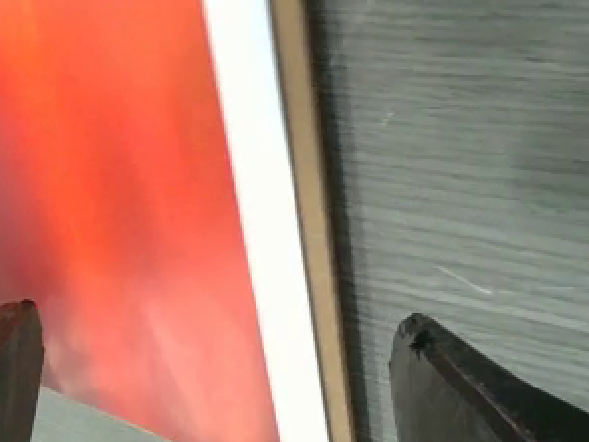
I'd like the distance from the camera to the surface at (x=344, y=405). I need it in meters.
0.218m from the camera.

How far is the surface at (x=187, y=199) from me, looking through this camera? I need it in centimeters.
I'd say 21.2cm.

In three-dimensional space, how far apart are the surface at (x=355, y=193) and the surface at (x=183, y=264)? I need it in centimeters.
I get 5.9cm.

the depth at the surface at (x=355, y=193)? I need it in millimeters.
It's 189mm away.

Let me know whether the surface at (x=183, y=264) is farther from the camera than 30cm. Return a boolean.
False

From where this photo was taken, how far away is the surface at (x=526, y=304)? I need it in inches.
Depth: 7.1in.

